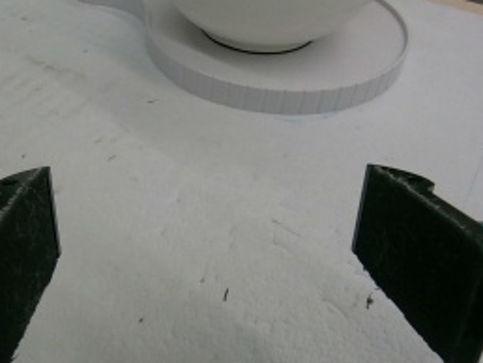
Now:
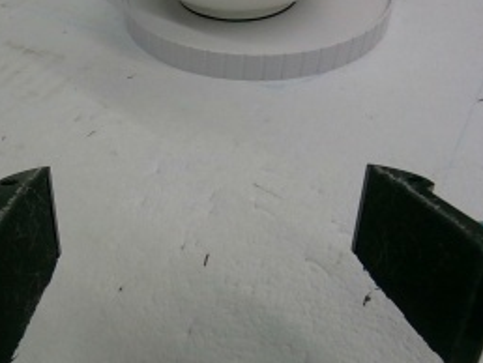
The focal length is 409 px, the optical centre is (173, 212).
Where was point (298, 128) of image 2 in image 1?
[315, 165]
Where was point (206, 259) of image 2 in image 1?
[226, 294]
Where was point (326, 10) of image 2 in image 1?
[344, 49]
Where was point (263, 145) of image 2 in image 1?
[281, 180]
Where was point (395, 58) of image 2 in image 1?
[409, 101]
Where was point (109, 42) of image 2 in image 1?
[129, 64]
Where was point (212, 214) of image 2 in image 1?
[231, 248]
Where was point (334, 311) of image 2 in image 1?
[350, 354]
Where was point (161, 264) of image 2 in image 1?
[182, 297]
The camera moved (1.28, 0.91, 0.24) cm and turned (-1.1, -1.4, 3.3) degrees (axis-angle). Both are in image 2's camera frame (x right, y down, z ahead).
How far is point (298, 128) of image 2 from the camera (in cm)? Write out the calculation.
In image 1: (315, 165)
Lens distortion: small
Without the rotation = (315, 165) rotated by (1.1, 1.4, -3.3) degrees = (323, 148)
Shift in x = 323 − 298 = 25 px
Pixels from centre = 323 − 173 = 150 px
Depth = (focal length × move right − pixels from centre × move ahead) ÷ shift = (409 × 1.28 − 150 × 0.24) ÷ 25 = (523.52 − 36) ÷ 25 = 487.52 ÷ 25 = 19.5 cm
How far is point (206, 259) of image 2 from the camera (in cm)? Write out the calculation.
In image 1: (226, 294)
Lens distortion: small
Without the rotation = (226, 294) rotated by (1.1, 1.4, -3.3) degrees = (240, 283)
Shift in x = 240 − 206 = 34 px
Pixels from centre = 240 − 173 = 67 px
Depth = (focal length × move right − pixels from centre × move ahead) ÷ shift = (409 × 1.28 − 67 × 0.24) ÷ 34 = (523.52 − 16.08) ÷ 34 = 507.44 ÷ 34 = 14.9 cm
